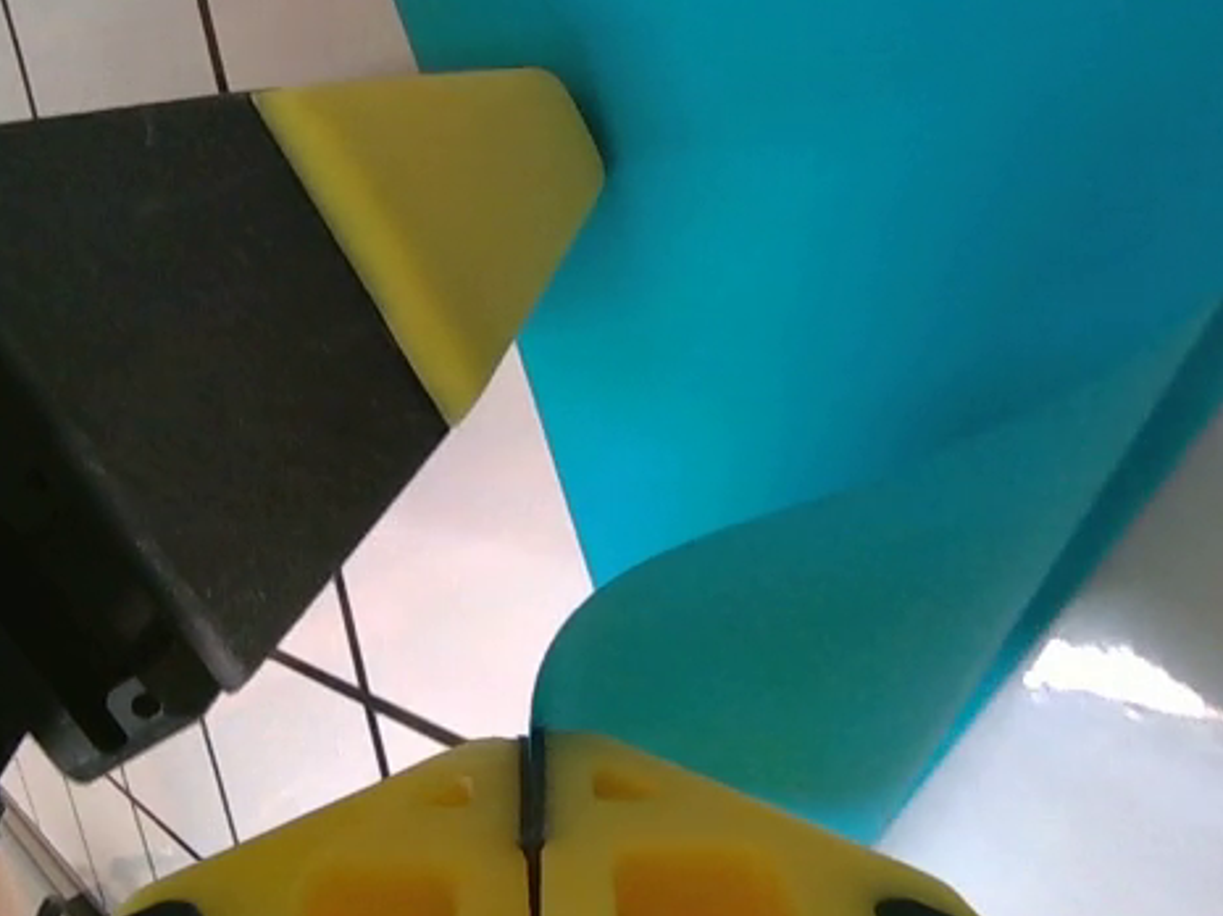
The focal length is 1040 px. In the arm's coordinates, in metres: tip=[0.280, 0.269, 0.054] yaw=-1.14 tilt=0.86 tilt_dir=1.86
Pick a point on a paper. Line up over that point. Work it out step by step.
Paper: pixel (885, 161)
Going straight down, the gripper lands at: (810, 618)
Error right in the image ≈ 0.004 m
Error up in the image ≈ 0.052 m
Image right, in the arm's axes = (cos(yaw), sin(yaw)) = (cos(-1.14), sin(-1.14)) = (0.418, -0.909)
Image up, in the arm's axes = (-sin(yaw), cos(yaw)) = (0.909, 0.418)
Move = error right × image right + error up × image up = 0.004 × (0.418, -0.909) + 0.052 × (0.909, 0.418) = (0.049, 0.018) m
Goal = tip + move = (0.280, 0.269) + (0.049, 0.018) = (0.329, 0.287) m
Length of the move = √(0.049² + 0.018²) = 0.052 m
Lined up already (within 0.02 m)? 0.052 ≥ 0.02, so no
